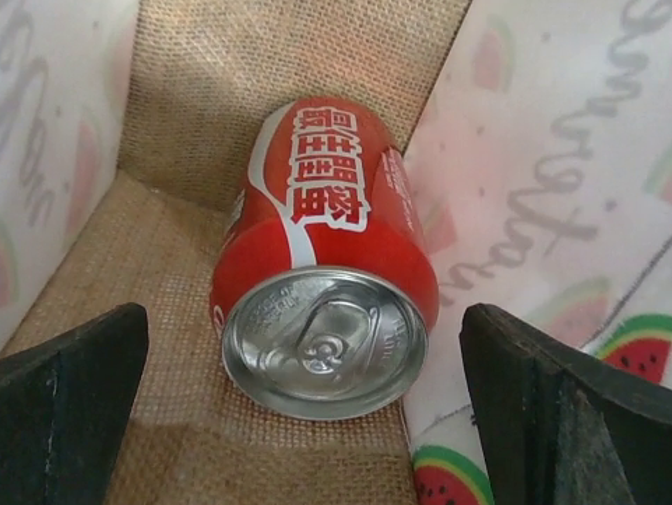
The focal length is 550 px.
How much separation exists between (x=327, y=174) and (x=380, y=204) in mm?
18

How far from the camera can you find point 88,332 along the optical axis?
0.377ft

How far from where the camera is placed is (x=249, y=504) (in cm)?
13.2

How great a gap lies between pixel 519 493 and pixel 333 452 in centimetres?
5.4

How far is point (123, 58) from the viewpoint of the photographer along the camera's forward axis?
0.202 m

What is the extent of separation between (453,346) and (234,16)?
0.145m

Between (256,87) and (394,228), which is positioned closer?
(394,228)

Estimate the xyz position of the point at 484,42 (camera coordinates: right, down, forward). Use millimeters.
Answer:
(51, -72, 187)

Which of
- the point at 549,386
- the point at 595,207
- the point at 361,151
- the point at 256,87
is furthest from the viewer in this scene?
the point at 256,87

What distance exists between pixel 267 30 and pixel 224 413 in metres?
0.142

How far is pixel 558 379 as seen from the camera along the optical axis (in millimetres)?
91

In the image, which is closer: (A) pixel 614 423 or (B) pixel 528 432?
(A) pixel 614 423

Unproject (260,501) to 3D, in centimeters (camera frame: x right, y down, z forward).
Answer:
(-1.8, 6.0, 13.3)

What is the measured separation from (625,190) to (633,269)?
1.7 cm

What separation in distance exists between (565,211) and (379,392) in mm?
68

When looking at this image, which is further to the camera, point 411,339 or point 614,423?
point 411,339

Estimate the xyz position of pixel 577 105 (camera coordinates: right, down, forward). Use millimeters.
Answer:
(60, -36, 135)

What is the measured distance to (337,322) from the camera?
140 mm

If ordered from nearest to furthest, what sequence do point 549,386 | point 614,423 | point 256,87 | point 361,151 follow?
1. point 614,423
2. point 549,386
3. point 361,151
4. point 256,87

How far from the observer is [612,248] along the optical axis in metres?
0.116

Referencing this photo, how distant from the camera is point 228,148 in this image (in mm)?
237

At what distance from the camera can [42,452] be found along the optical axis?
94 mm

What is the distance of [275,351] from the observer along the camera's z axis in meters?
0.145
